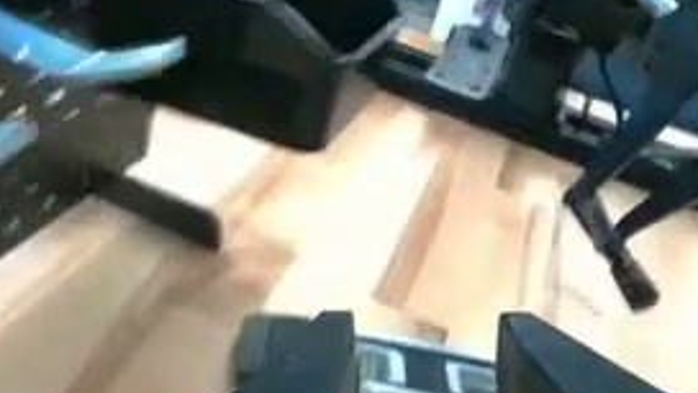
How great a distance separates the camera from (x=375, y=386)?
1.153ft

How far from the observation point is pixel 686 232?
613mm

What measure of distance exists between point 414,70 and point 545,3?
0.395ft

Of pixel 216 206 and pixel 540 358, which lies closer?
pixel 540 358

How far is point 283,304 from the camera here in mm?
407

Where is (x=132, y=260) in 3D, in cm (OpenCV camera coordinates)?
(-10.5, 3.1, 40.2)

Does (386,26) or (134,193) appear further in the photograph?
(134,193)

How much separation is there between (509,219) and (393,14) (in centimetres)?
24.5

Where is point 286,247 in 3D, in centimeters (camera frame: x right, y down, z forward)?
(-3.4, 2.8, 45.0)

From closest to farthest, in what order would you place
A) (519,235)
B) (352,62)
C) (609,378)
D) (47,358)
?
(609,378)
(352,62)
(47,358)
(519,235)

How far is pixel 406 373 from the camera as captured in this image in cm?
36.7

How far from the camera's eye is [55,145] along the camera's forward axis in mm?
361

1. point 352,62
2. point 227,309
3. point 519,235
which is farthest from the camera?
point 519,235

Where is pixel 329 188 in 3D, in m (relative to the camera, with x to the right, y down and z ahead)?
(-0.012, -0.005, 0.517)

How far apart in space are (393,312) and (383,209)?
10.3 centimetres

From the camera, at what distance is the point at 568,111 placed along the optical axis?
682 mm

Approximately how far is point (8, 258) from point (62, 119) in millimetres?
72

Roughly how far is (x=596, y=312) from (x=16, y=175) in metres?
0.32

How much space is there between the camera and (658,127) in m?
0.32

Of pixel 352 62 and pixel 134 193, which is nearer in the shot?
pixel 352 62

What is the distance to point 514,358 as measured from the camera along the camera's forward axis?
9.5cm

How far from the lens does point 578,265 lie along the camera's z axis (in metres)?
0.53

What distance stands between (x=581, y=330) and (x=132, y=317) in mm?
244
